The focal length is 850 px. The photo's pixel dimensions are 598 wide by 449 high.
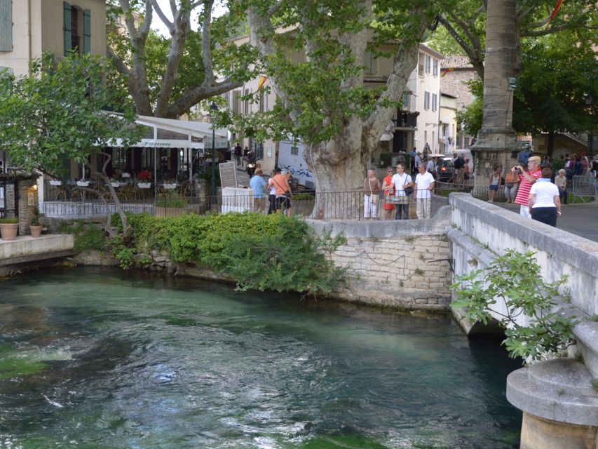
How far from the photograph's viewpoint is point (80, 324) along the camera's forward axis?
57.8ft

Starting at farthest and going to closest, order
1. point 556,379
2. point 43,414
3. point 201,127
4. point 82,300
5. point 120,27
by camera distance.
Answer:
point 120,27, point 201,127, point 82,300, point 43,414, point 556,379

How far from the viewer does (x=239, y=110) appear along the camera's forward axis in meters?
52.8

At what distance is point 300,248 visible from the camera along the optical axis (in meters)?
20.7

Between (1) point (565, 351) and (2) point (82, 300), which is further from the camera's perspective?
(2) point (82, 300)

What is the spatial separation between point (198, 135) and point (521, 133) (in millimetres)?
14163

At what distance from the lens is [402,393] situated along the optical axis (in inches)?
512

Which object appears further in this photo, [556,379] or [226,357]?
[226,357]

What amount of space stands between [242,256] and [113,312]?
392 cm

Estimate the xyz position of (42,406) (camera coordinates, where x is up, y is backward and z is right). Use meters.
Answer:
(-2.61, -12.15, -3.68)

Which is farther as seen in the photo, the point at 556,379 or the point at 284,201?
the point at 284,201

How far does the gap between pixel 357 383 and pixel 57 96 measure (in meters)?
14.2

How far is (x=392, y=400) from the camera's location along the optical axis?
12622 millimetres

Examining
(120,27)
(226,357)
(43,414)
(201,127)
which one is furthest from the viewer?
(120,27)

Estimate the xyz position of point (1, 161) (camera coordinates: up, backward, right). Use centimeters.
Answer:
(195, -2614, -915)

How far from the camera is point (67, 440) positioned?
35.3ft

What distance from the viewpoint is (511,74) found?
25.3 m

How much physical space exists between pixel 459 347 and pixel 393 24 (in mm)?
11075

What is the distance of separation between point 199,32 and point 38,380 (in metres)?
31.3

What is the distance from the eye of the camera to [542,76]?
33546mm

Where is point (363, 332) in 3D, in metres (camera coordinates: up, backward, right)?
(-2.20, -17.44, 1.32)

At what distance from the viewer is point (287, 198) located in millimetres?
23563

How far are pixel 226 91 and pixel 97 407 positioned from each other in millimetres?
21723
